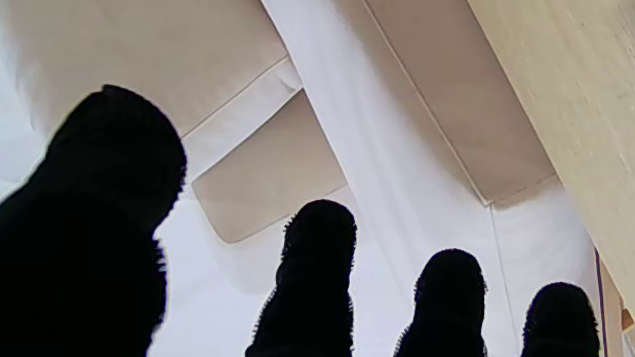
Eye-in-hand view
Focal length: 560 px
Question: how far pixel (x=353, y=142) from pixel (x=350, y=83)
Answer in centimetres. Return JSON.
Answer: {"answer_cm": 5.1}

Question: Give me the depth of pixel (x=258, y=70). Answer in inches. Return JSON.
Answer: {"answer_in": 20.0}

